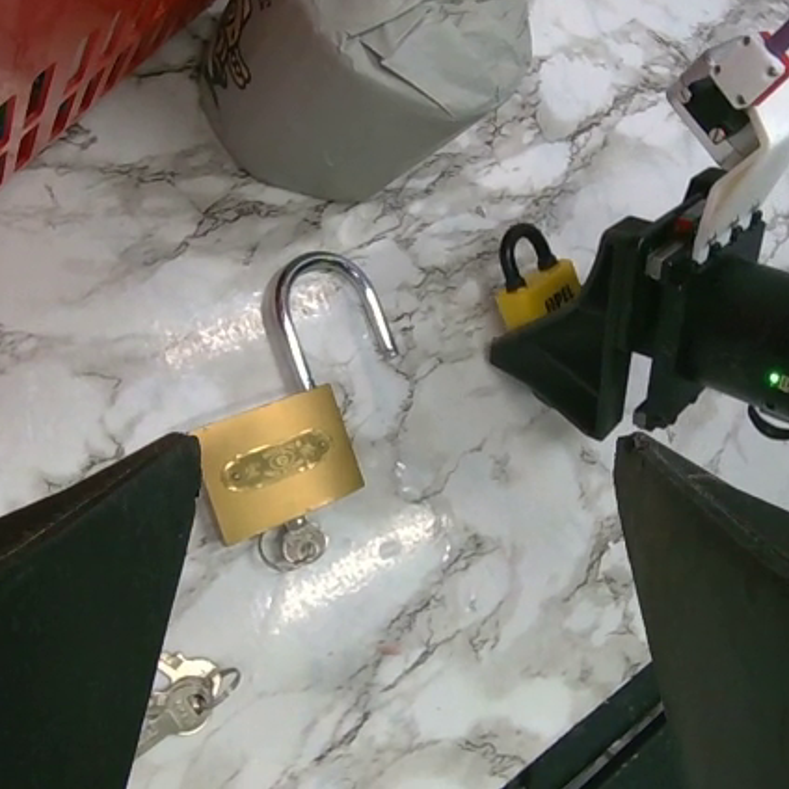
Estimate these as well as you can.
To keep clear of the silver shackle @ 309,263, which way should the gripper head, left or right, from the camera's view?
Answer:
right
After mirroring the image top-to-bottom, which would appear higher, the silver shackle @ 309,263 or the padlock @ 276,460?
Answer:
the padlock
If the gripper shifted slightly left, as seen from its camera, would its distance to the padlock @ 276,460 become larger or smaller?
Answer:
smaller
